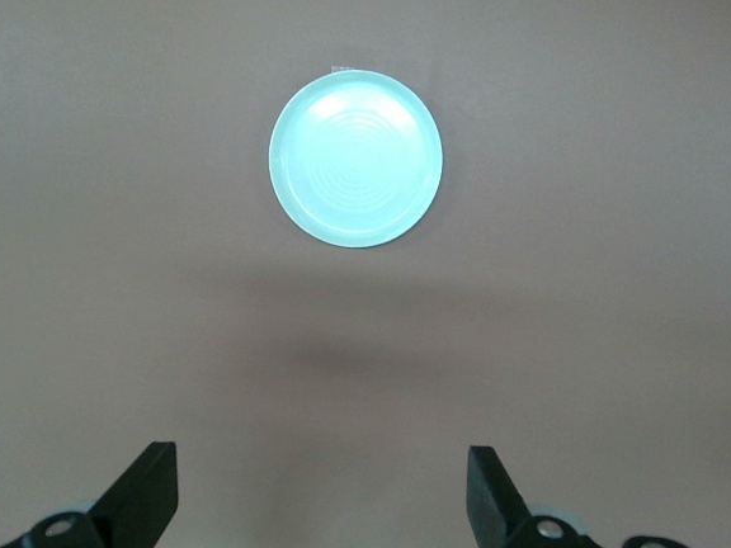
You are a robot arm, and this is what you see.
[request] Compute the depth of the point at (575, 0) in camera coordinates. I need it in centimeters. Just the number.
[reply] 49.6
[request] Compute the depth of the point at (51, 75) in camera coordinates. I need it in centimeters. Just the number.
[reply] 52.7
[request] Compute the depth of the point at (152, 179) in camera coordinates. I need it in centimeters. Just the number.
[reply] 54.5
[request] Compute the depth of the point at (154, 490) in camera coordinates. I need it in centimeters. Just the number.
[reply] 13.2
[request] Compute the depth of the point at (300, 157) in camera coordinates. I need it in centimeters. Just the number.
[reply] 53.3
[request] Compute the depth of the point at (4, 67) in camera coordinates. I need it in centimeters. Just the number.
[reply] 52.8
